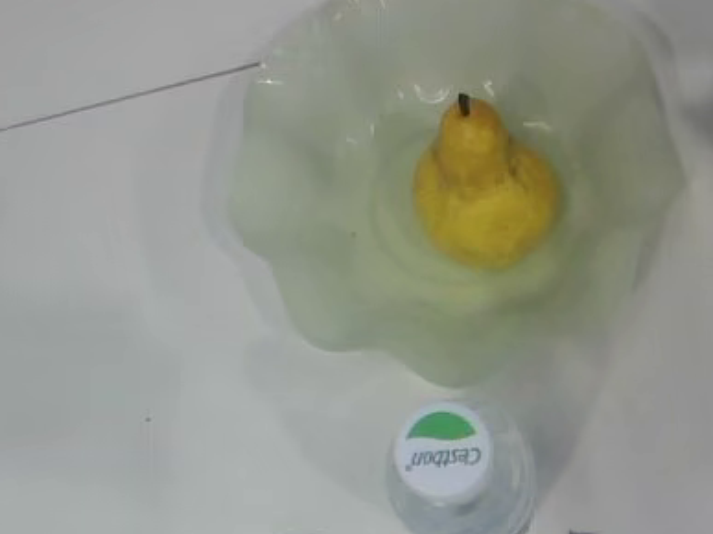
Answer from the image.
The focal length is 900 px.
- If a hook dragged the yellow pear near 483,190 horizontally until it reached the nearer side edge of the picture, would it move left or right?
[1] right [2] left
- 1
- Consider two claims. First: the yellow pear near 483,190 is farther from the lens than the bottle cap near 443,453. Second: the bottle cap near 443,453 is farther from the lens than the yellow pear near 483,190. Which one is correct, the second claim or the first claim?
[1] the first claim [2] the second claim
- 1
- With a close-up lens at one fixed working distance, which of the bottle cap near 443,453 or the yellow pear near 483,190 would take more scanning to image completely?
[1] the yellow pear [2] the bottle cap
- 1
